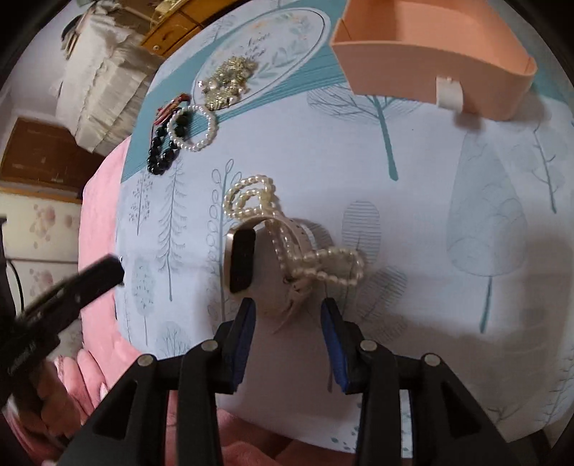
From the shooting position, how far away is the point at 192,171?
20.3 centimetres

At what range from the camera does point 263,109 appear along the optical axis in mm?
163

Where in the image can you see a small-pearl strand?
(272, 218)

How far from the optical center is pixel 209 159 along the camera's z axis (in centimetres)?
19.0

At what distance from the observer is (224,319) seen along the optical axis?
169 mm

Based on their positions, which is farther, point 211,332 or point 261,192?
point 211,332

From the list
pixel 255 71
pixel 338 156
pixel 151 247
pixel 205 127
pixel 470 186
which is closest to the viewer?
pixel 470 186

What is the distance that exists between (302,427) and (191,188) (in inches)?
9.43

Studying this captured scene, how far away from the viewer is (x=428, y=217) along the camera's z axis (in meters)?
0.103

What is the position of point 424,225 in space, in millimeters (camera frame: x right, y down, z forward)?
(76, -12, 104)

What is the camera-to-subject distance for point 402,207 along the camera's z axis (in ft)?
0.363

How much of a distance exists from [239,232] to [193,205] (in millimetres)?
88

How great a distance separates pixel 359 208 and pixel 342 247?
0.026 metres

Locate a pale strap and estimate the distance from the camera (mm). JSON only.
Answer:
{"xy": [244, 259], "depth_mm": 145}

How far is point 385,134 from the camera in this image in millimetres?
115

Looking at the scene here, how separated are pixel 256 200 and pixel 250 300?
77 mm

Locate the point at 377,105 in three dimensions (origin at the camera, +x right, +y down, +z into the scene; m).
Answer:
(0.060, -0.096, 0.117)

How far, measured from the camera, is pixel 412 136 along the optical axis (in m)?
0.107
